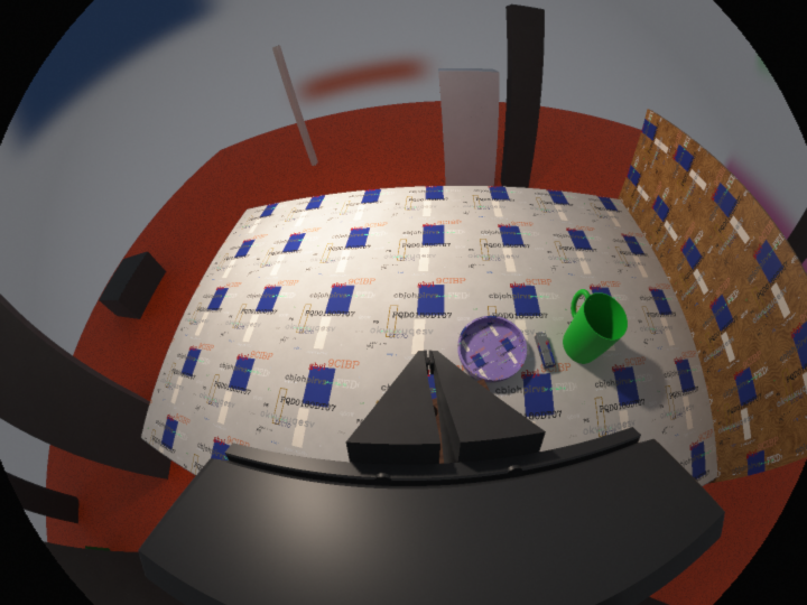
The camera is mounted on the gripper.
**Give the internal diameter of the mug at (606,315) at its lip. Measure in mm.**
77

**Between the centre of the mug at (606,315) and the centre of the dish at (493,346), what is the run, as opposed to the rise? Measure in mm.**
164

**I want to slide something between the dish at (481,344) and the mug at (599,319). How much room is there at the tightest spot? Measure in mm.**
72

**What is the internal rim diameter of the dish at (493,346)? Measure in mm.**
103

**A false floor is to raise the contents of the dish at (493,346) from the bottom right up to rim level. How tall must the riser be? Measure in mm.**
15

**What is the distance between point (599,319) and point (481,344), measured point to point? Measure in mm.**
210

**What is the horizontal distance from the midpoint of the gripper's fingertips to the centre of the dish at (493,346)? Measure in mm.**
139

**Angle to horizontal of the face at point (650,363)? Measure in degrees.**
0

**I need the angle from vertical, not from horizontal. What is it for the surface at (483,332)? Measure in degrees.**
90

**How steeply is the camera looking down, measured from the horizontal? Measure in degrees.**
55

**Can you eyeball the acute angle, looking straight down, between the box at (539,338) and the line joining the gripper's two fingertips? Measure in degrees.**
86

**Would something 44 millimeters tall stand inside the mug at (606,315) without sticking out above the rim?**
Yep.

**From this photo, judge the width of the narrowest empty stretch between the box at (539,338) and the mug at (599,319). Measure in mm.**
29

